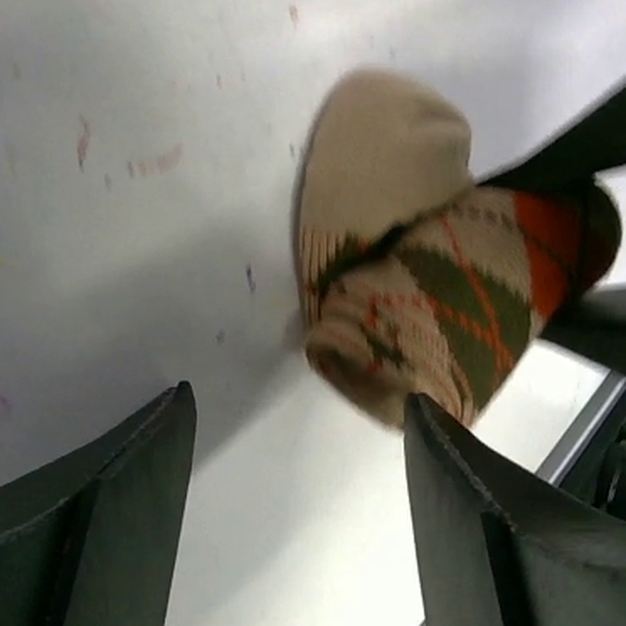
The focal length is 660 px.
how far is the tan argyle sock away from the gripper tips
0.044 m

